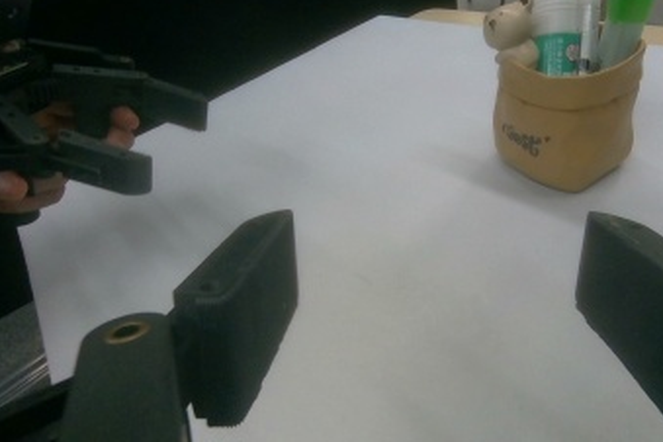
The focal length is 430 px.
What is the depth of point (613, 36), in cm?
22.2
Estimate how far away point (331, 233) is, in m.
0.278
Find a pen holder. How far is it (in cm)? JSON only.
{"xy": [562, 114], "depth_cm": 22.6}
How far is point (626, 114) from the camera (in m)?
0.235
